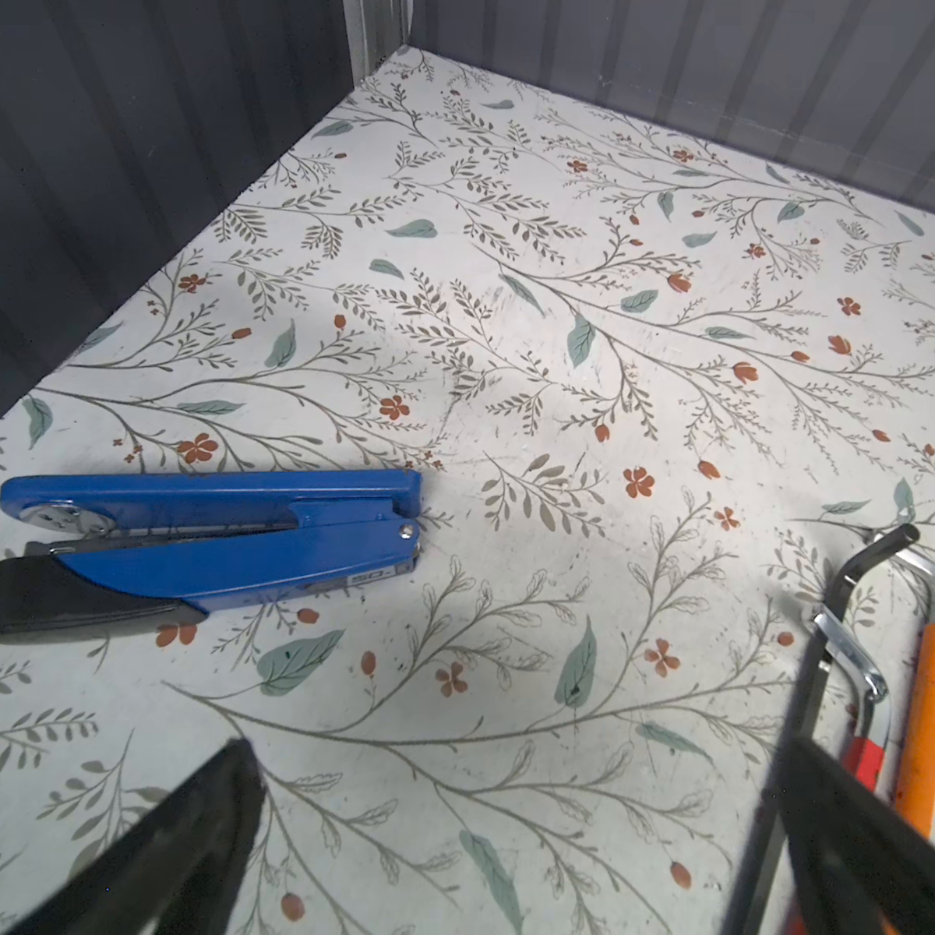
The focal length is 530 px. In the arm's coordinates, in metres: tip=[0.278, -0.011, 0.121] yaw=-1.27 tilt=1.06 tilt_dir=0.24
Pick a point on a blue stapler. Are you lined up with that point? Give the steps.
Blue stapler: pixel (206, 542)
Going straight down, the gripper lands at: (478, 808)
Gap right in the image ≈ -0.105 m
Gap up in the image ≈ 0.077 m
Image right, in the arm's axes = (cos(yaw), sin(yaw)) = (cos(-1.27), sin(-1.27)) = (0.296, -0.955)
Image up, in the arm's axes = (-sin(yaw), cos(yaw)) = (0.955, 0.296)
Move = gap right × image right + gap up × image up = -0.105 × (0.296, -0.955) + 0.077 × (0.955, 0.296) = (0.042, 0.123) m
Target = tip + move = (0.278, -0.011) + (0.042, 0.123) = (0.320, 0.112) m
Length of the move = √(0.042² + 0.123²) = 0.130 m
Lined up (within 0.02 m)? 0.130 ≥ 0.02, so no
